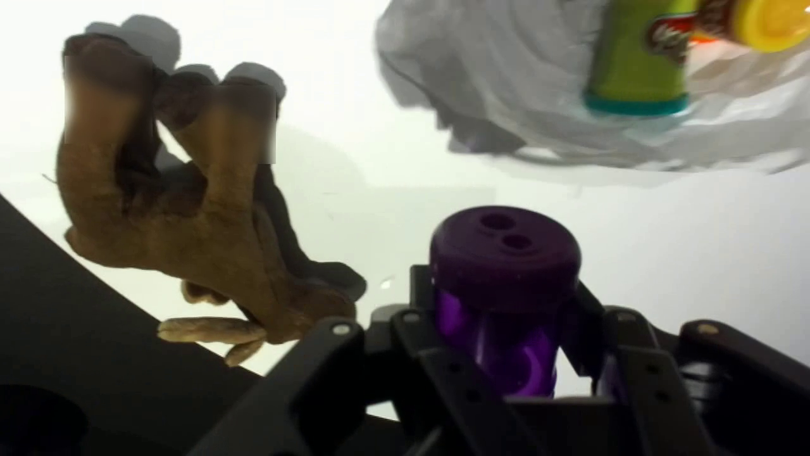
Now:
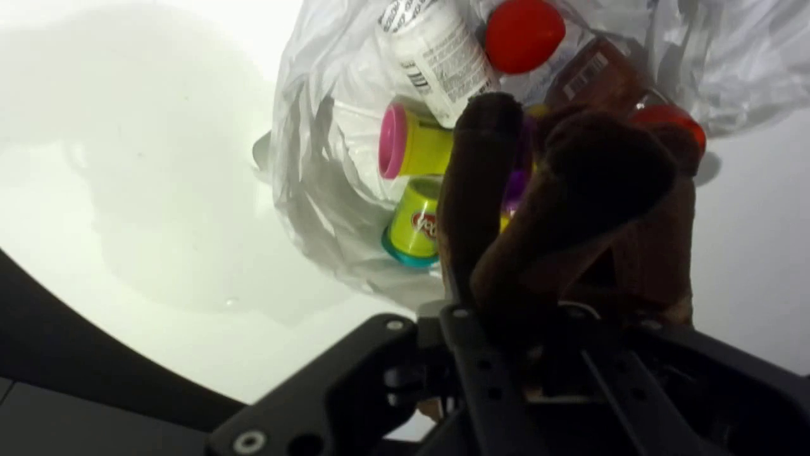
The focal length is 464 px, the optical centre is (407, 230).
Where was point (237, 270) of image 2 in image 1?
[391, 236]
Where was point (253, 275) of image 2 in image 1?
[412, 239]
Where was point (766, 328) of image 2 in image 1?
out of view
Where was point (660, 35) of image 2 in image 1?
out of view
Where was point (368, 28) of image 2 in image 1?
out of view
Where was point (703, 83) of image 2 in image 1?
out of view
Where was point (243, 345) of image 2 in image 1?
hidden
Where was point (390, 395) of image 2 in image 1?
on the gripper
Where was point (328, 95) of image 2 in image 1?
out of view
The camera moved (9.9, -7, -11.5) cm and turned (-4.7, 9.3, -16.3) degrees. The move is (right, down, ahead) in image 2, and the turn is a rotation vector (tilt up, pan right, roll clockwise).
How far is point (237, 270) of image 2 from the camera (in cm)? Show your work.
Match in image 1: (391, 236)
Lens distortion: small
Without the rotation = (391, 236) rotated by (4.7, -9.3, 16.3) degrees = (320, 182)
Disparity in y = 182 - 270 = -88 px
Pixels from centre = 182 - 230 = -48 px
Depth = (focal length · move down - pixels from centre · move ahead) / disparity = (464 · (-7) - (-48) · (-11.5)) / (-88) = (-3248 - 552) / (-88) = -3800 / (-88) = 43.2 cm
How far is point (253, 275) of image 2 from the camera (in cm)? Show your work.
Match in image 1: (412, 239)
Lens distortion: small
Without the rotation = (412, 239) rotated by (4.7, -9.3, 16.3) degrees = (340, 192)
Disparity in x = 340 - 253 = 87 px
Pixels from centre = 340 - 407 = -67 px
Depth = (focal length · move right - pixels from centre · move ahead) / disparity = (464 · 9.9 - (-67) · (-11.5)) / 87 = (4593.6 - 770.5) / 87 = 3823.1 / 87 = 43.9 cm
